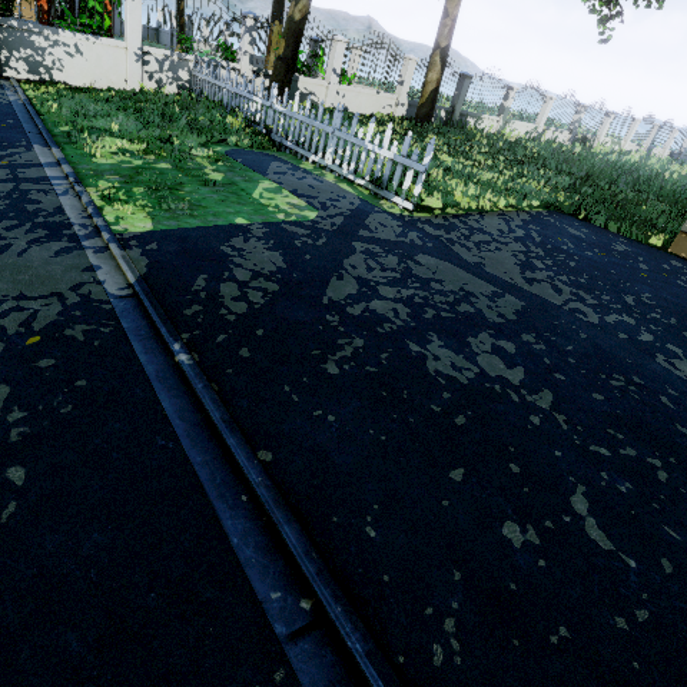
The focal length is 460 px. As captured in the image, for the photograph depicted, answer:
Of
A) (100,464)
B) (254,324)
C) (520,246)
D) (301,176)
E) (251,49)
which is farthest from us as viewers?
(251,49)

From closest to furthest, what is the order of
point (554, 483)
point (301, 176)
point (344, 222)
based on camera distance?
point (554, 483)
point (344, 222)
point (301, 176)

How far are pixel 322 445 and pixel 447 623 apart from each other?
41.7 inches

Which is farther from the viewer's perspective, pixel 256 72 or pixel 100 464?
pixel 256 72

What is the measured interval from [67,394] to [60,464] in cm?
53

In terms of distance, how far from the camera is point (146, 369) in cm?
294

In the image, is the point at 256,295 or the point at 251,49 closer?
the point at 256,295

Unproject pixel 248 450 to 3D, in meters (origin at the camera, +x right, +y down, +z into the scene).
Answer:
(-0.53, 0.58, 2.52)

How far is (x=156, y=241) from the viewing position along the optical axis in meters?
4.52

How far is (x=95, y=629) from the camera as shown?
1676 millimetres

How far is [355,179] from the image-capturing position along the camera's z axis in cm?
798

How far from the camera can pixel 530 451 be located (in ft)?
9.96

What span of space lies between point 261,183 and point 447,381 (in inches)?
188

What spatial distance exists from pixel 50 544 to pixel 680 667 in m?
2.71

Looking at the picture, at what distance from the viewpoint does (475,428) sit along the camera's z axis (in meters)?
3.10

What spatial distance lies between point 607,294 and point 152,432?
5501mm

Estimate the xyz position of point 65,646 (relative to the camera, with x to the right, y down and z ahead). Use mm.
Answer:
(-994, 1074, 1606)

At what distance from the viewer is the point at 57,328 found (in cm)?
304

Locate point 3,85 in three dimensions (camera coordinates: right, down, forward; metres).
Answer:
(-7.69, -5.84, 9.57)

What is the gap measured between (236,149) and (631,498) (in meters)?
8.45

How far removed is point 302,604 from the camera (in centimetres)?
198

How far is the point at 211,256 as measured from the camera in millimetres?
4447

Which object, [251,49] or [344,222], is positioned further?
[251,49]
